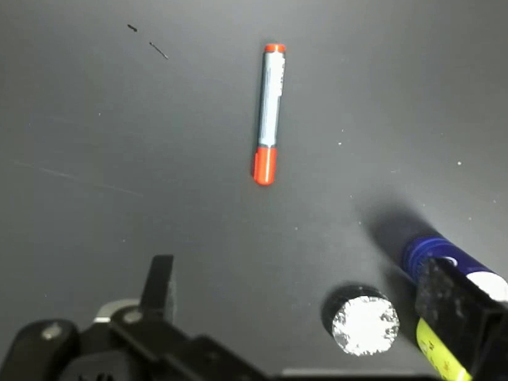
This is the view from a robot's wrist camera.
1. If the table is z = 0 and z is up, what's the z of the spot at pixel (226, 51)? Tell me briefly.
The spot at pixel (226, 51) is 0.000 meters above the table.
